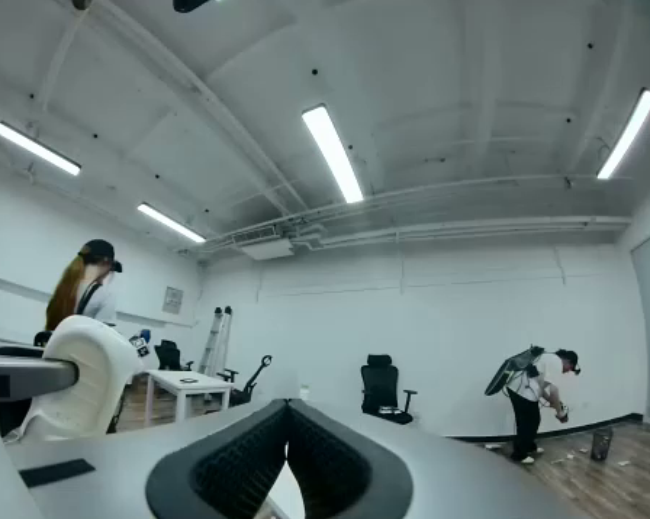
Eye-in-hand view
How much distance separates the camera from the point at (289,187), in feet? 10 feet
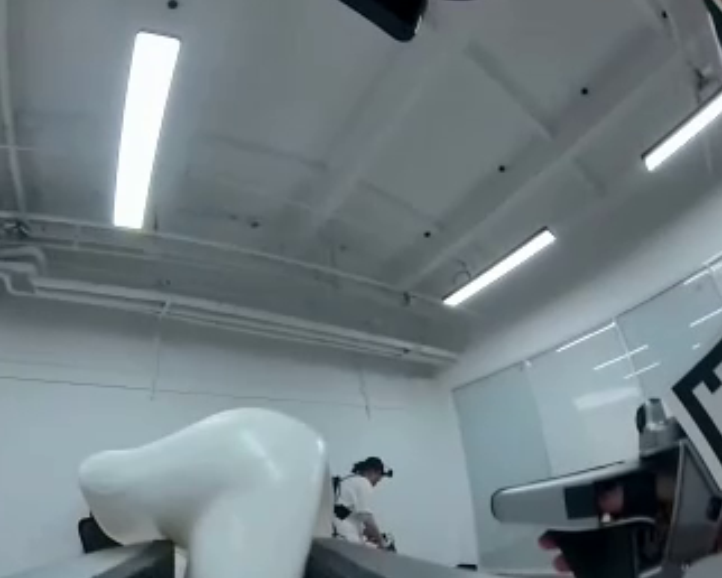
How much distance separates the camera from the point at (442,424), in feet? 16 feet
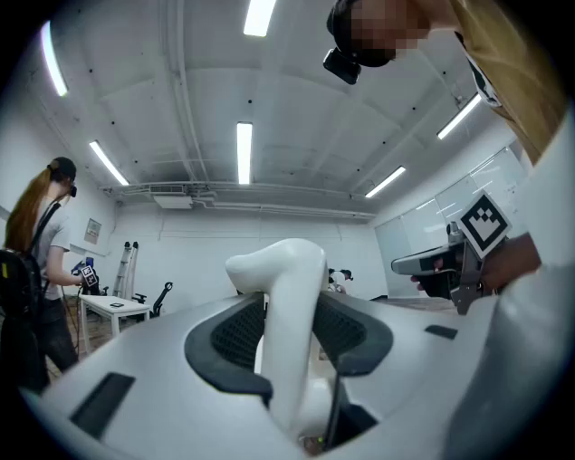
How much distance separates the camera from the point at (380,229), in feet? 14 feet
